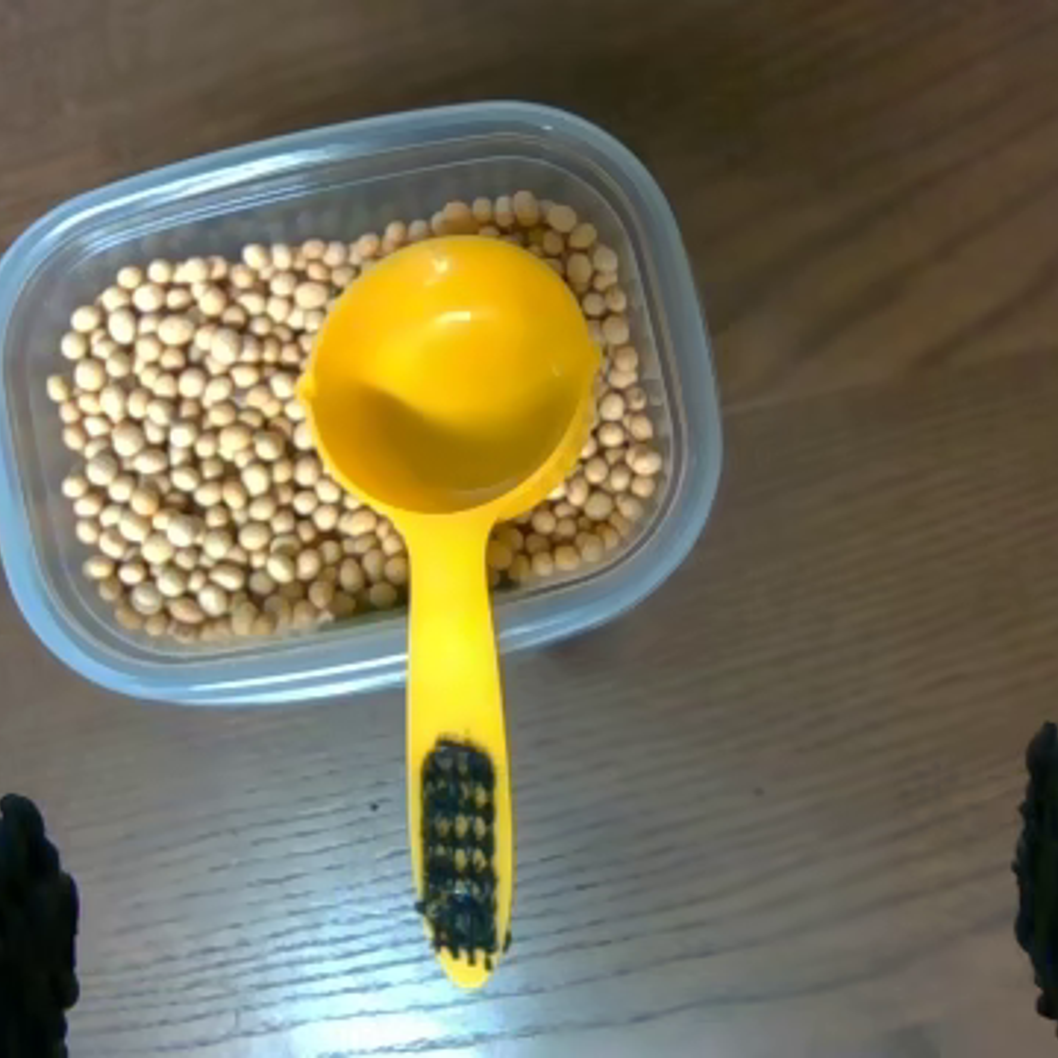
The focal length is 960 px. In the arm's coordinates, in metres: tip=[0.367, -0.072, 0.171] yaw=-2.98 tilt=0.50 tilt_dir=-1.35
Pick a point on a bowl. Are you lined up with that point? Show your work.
Bowl: pixel (345, 177)
Spot straight below the gripper: (530, 687)
Gap right in the picture: about -0.042 m
Gap up in the picture: about 0.120 m
Picture right, in the arm's axes = (cos(yaw), sin(yaw)) = (cos(-2.98), sin(-2.98)) = (-0.987, -0.161)
Picture up, in the arm's axes = (-sin(yaw), cos(yaw)) = (0.161, -0.987)
Move = gap right * picture right + gap up * picture up = -0.042 * (-0.987, -0.161) + 0.120 * (0.161, -0.987) = (0.061, -0.112) m
Goal = tip + move = (0.367, -0.072) + (0.061, -0.112) = (0.428, -0.184) m
Length of the move = sqrt(0.061^2 + (-0.112)^2) = 0.128 m
Lined up (within 0.02 m)? 0.128 >= 0.02, so no
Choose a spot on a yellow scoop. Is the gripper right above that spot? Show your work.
Yellow scoop: pixel (448, 383)
Spot straight below the gripper: (530, 687)
Gap right in the picture: about -0.020 m
Gap up in the picture: about 0.076 m
Picture right, in the arm's axes = (cos(yaw), sin(yaw)) = (cos(-2.98), sin(-2.98)) = (-0.987, -0.161)
Picture up, in the arm's axes = (-sin(yaw), cos(yaw)) = (0.161, -0.987)
Move = gap right * picture right + gap up * picture up = -0.020 * (-0.987, -0.161) + 0.076 * (0.161, -0.987) = (0.032, -0.072) m
Goal = tip + move = (0.367, -0.072) + (0.032, -0.072) = (0.399, -0.144) m
Length of the move = sqrt(0.032^2 + (-0.072)^2) = 0.079 m
Lined up (within 0.02 m)? 0.079 >= 0.02, so no
